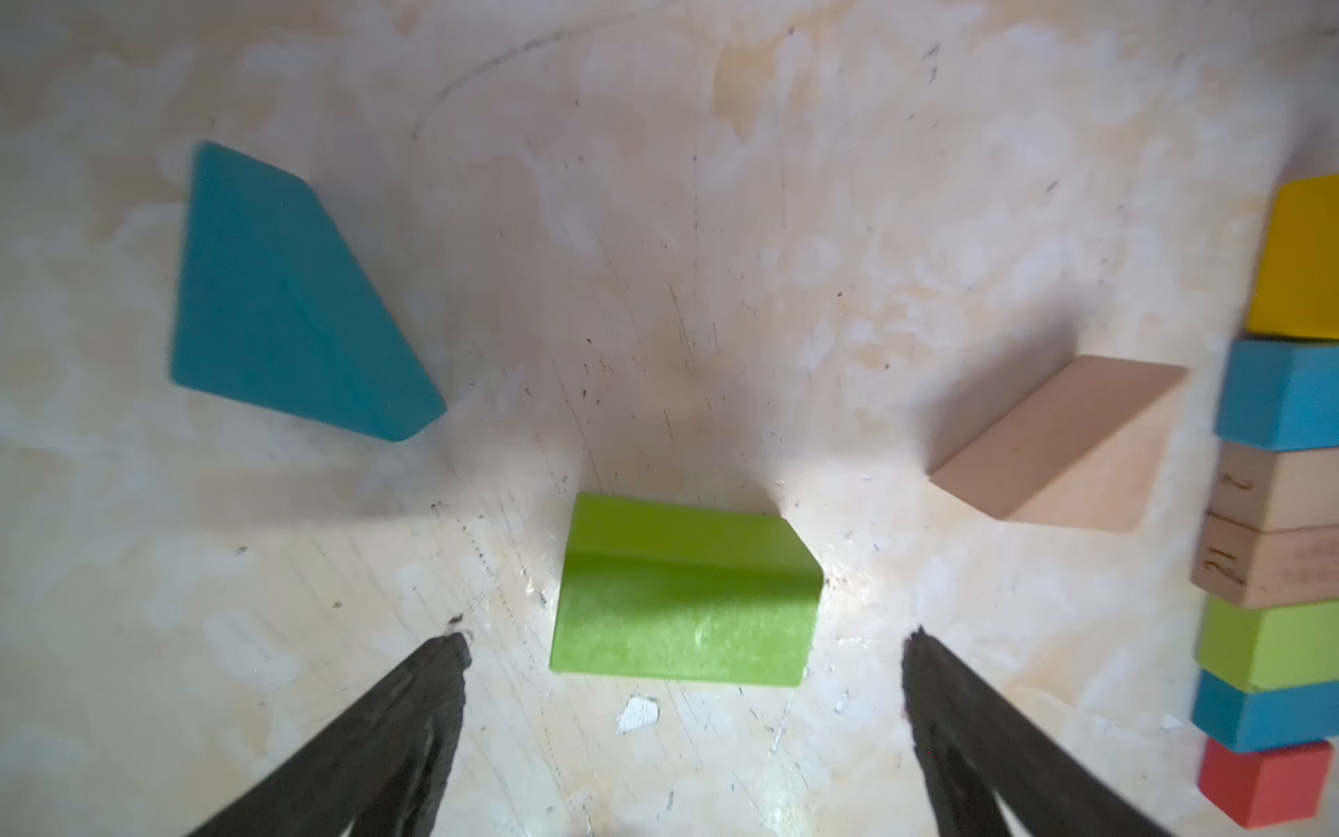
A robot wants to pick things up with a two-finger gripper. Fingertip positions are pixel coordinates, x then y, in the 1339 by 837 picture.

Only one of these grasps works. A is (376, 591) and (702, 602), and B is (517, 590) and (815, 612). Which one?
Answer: B

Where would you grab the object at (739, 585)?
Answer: [[520, 536], [823, 598]]

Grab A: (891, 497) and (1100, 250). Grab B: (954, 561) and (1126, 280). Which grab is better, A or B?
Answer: B

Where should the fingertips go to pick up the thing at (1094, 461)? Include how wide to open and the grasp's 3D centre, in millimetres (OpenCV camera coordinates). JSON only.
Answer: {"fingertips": [[894, 519], [1158, 343]], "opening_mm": 90, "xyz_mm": [102, 8, 134]}

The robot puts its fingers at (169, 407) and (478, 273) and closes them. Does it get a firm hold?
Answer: Yes

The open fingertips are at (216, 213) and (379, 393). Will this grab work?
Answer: No

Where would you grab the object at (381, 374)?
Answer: [[238, 412], [419, 265]]

